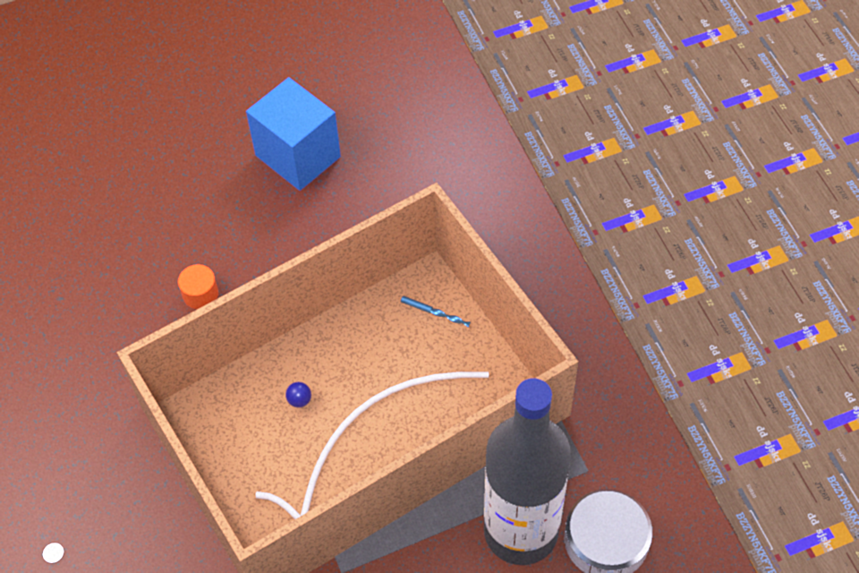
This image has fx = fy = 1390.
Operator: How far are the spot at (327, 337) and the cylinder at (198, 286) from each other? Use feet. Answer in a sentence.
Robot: Between the spot at (327, 337) and the cylinder at (198, 286), the distance is 0.5 ft.
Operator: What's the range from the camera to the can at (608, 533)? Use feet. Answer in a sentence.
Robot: The photo places the can at (608, 533) at a depth of 4.5 ft.
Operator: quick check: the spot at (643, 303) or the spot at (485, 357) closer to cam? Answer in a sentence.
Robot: In the depth comparison of the spot at (643, 303) and the spot at (485, 357), the closer one is the spot at (485, 357).
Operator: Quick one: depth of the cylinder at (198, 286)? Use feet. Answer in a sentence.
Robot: The camera is separated from the cylinder at (198, 286) by 5.0 ft.
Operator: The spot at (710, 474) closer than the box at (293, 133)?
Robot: no
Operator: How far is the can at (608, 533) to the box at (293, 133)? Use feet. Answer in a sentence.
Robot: The straight-line distance between the can at (608, 533) and the box at (293, 133) is 1.9 ft.
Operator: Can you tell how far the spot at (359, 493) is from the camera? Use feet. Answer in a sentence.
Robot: The photo places the spot at (359, 493) at a depth of 4.3 ft.
